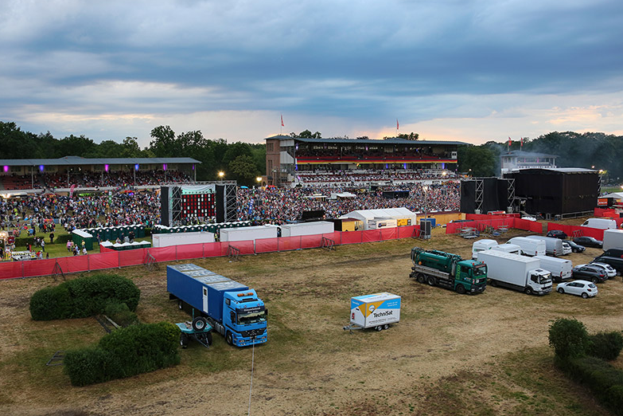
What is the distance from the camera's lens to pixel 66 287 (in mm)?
23206

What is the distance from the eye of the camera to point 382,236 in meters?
44.9

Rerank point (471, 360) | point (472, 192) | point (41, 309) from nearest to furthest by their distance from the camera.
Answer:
point (471, 360) → point (41, 309) → point (472, 192)

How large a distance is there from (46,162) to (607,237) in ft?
249

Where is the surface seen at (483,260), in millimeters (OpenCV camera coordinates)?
(11249, 3464, 30785)

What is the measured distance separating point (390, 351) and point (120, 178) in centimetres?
7045

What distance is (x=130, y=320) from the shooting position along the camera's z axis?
2106 cm

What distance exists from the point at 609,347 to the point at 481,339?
190 inches

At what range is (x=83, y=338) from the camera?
20587 millimetres

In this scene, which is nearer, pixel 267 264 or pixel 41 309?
pixel 41 309

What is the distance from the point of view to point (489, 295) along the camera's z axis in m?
28.1

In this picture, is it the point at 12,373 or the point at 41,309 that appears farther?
the point at 41,309

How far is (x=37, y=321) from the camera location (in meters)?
22.7

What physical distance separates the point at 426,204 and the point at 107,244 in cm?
5140

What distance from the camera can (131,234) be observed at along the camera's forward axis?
143ft

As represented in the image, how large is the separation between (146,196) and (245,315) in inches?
1980

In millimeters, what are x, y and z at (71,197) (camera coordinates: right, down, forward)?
(-33005, -1471, 64088)

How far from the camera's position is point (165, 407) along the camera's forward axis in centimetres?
1463

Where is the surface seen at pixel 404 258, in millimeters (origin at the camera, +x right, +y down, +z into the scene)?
(7591, 4123, 38334)

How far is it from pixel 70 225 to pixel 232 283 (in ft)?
113

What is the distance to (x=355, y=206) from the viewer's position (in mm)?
69731

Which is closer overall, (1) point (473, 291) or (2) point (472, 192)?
(1) point (473, 291)

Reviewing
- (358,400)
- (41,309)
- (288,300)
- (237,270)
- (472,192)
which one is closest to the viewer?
(358,400)
